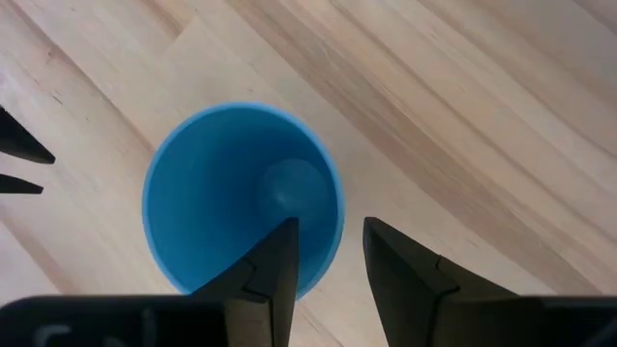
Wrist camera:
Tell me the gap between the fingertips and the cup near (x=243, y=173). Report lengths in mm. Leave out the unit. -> 97
